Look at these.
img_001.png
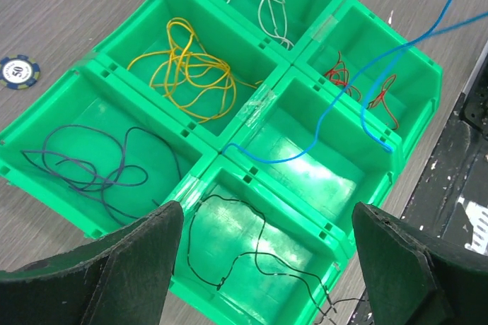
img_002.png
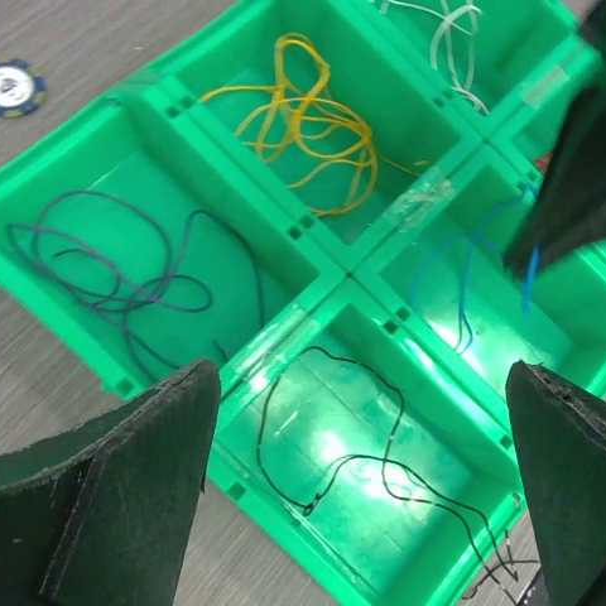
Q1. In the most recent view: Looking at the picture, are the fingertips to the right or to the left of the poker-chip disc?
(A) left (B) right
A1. (B) right

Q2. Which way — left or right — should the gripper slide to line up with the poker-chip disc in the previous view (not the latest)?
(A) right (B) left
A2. (B) left

